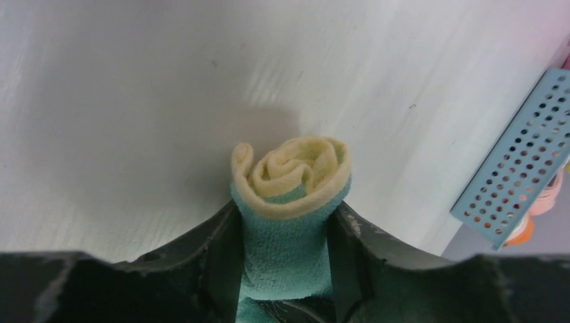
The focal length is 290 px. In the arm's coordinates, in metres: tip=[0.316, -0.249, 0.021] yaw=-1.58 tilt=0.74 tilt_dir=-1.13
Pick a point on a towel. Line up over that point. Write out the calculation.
Towel: pixel (290, 191)
Spot straight below the gripper: (270, 186)
Offset right in the picture ≈ -0.012 m, ignoring height (the point only appears right of the landing spot because of the viewpoint)
Offset up in the picture ≈ 0.023 m
Picture right, in the arm's axes = (cos(yaw), sin(yaw)) = (cos(-1.58), sin(-1.58)) = (-0.009, -1.000)
Picture up, in the arm's axes = (-sin(yaw), cos(yaw)) = (1.000, -0.009)
Move = offset right · picture right + offset up · picture up = -0.012 · (-0.009, -1.000) + 0.023 · (1.000, -0.009) = (0.023, 0.012) m
Goal = tip + move = (0.316, -0.249) + (0.023, 0.012) = (0.339, -0.237) m
Length of the move = √(0.023² + 0.012²) = 0.026 m
Lined up before the move (within 0.02 m)? 0.026 ≥ 0.02, so no
